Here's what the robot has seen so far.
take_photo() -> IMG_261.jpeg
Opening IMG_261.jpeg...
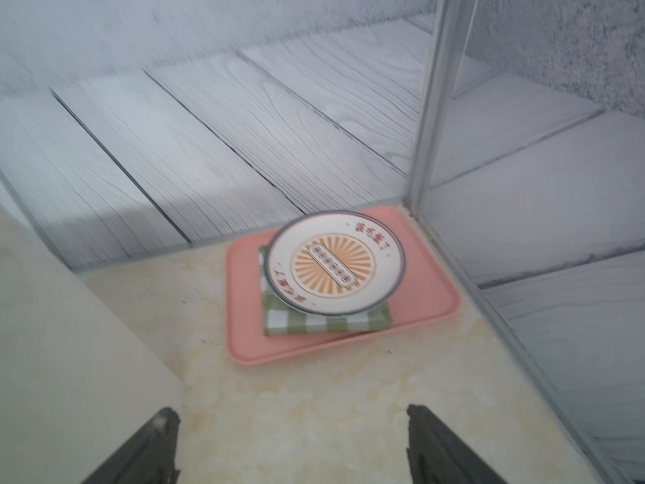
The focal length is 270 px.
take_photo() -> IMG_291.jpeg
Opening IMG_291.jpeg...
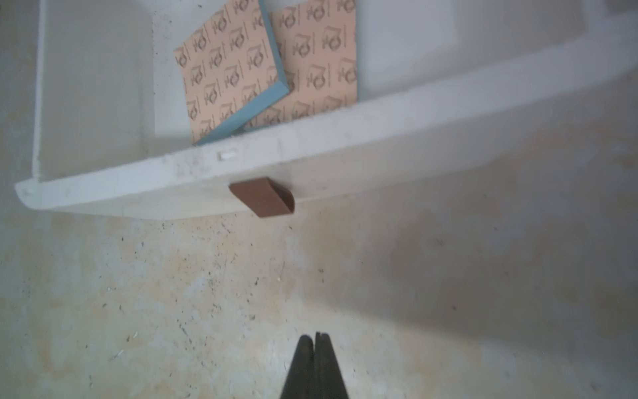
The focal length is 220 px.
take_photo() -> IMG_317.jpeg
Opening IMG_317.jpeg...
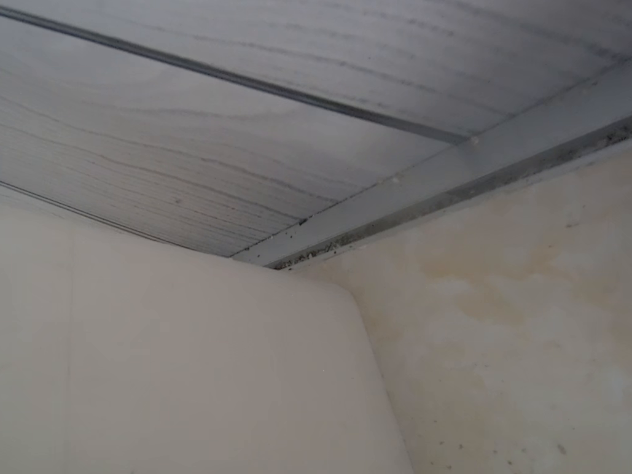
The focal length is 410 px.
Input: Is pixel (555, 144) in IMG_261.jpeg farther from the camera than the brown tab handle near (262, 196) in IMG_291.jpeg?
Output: Yes.
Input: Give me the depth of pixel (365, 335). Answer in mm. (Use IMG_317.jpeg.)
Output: 241 mm.
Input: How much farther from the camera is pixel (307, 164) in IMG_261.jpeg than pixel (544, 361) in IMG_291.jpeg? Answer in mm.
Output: 341 mm.
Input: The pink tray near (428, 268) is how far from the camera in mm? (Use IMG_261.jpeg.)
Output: 399 mm.
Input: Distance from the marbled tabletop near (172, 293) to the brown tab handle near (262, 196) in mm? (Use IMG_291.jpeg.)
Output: 135 mm.
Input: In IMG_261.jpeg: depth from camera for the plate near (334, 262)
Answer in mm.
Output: 385 mm.
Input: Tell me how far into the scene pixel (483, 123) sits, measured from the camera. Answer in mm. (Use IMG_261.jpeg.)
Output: 391 mm.
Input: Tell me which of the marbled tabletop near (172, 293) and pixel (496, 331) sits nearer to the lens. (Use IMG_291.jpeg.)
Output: Pixel (496, 331).
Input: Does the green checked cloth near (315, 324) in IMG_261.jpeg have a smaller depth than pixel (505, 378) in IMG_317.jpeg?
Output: No.
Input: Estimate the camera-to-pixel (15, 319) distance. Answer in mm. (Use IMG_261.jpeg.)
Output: 128 mm.
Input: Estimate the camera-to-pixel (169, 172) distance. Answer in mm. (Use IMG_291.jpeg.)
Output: 89 mm.
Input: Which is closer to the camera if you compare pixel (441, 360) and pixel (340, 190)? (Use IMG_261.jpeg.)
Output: Pixel (441, 360).
